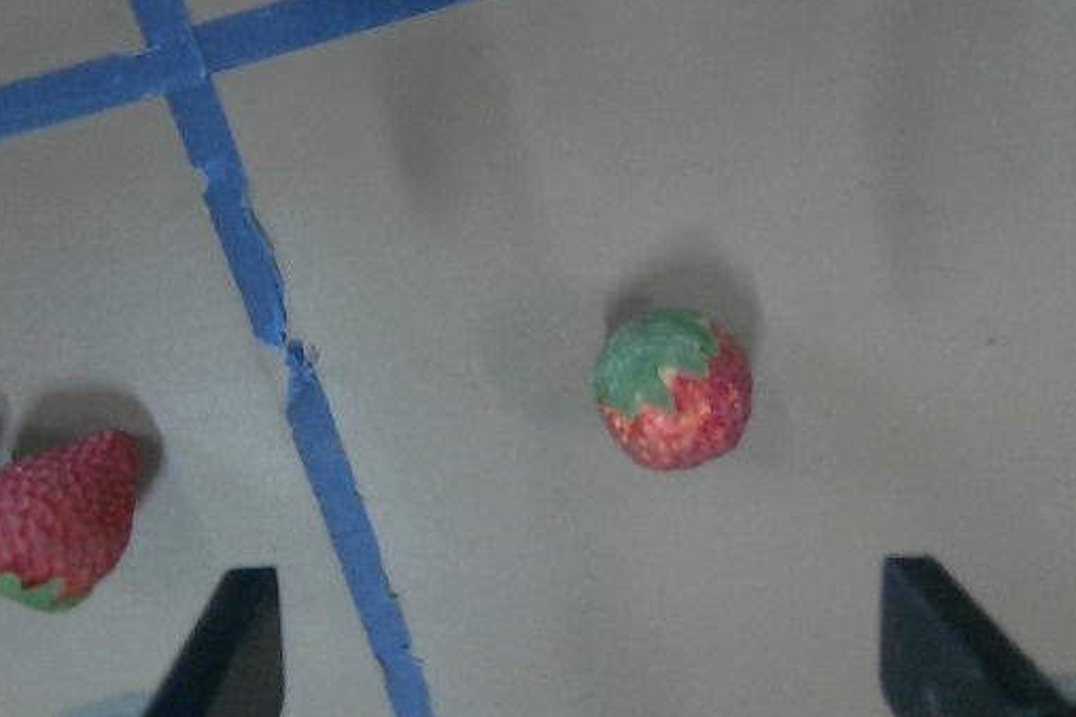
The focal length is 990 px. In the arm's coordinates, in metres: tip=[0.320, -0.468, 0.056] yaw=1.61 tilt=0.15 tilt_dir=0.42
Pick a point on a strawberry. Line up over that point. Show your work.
Strawberry: at (673, 376)
Going straight down, the gripper lands at: (540, 420)
Gap right in the picture ≈ 0.024 m
Gap up in the picture ≈ 0.021 m
Picture right, in the arm's axes = (cos(yaw), sin(yaw)) = (cos(1.61), sin(1.61)) = (-0.039, 0.999)
Picture up, in the arm's axes = (-sin(yaw), cos(yaw)) = (-0.999, -0.039)
Move = gap right * picture right + gap up * picture up = 0.024 * (-0.039, 0.999) + 0.021 * (-0.999, -0.039) = (-0.022, 0.023) m
Target = tip + move = (0.320, -0.468) + (-0.022, 0.023) = (0.298, -0.445) m
Length of the move = sqrt((-0.022)^2 + 0.023^2) = 0.032 m
Already lined up (within 0.02 m)? 0.032 >= 0.02, so no
